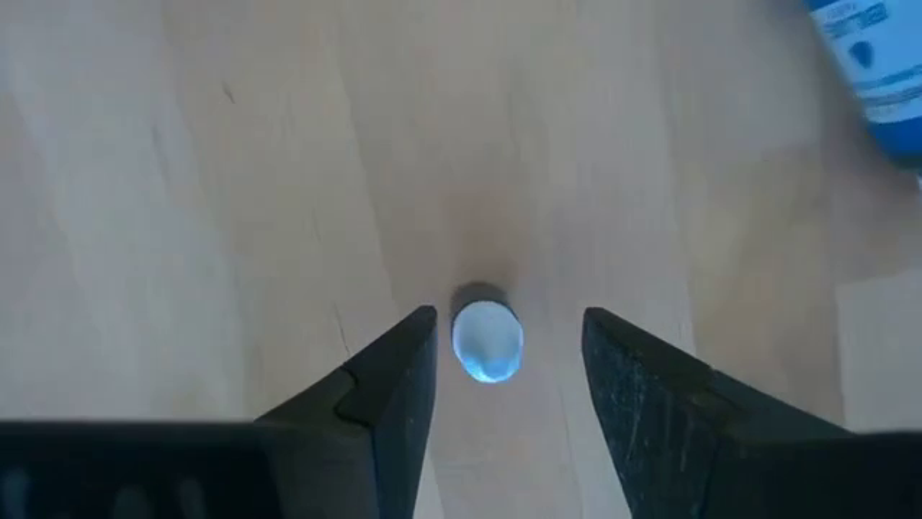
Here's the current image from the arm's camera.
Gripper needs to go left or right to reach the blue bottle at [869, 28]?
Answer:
For the blue bottle at [869, 28], it's right.
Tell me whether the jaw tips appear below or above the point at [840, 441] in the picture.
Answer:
The jaw tips appear above the point at [840, 441] in the picture.
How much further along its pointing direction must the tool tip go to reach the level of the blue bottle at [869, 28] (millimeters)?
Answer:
That'd be 34 millimeters.
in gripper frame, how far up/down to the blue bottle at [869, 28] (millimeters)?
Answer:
The gripper should go 69 millimeters up.
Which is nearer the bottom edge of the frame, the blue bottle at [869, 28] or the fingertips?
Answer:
The fingertips are nearer the bottom of the frame than the blue bottle at [869, 28].
